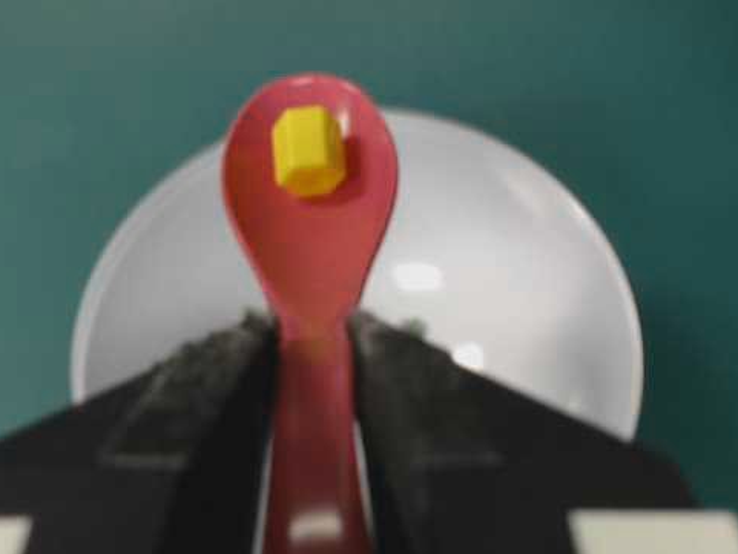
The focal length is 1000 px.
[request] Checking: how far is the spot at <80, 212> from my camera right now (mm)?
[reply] Approximately 372 mm.
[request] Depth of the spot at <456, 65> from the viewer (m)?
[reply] Somewhere near 0.401 m.
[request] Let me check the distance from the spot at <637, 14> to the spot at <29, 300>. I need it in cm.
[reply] The distance is about 26.2 cm.
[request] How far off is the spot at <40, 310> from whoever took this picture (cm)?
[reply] Depth: 35.1 cm.
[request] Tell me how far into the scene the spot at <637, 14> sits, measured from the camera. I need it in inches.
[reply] Around 16.1 in.
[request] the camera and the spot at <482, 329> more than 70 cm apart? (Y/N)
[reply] N
